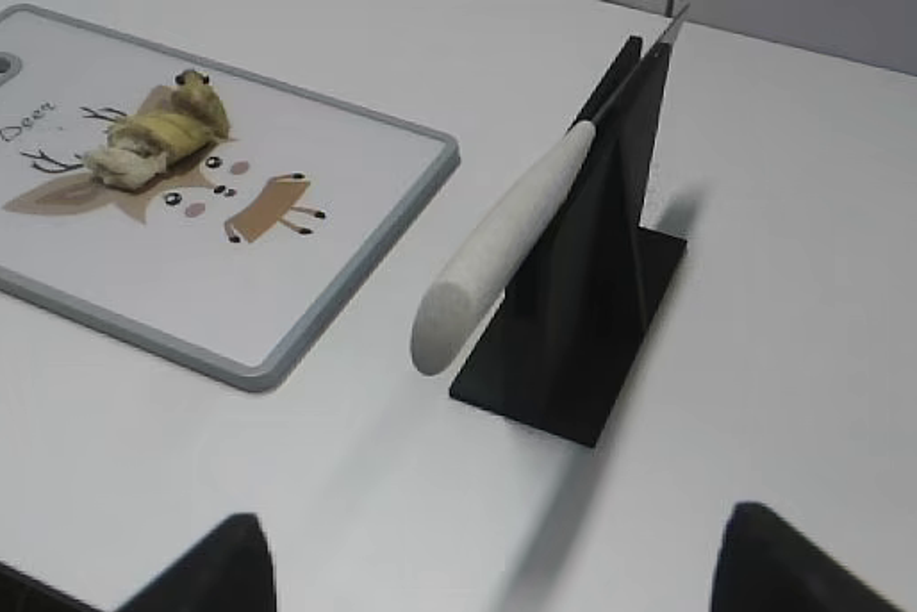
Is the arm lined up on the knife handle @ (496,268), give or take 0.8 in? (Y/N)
Y.
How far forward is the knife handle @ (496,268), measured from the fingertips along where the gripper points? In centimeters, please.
18.3 cm more.
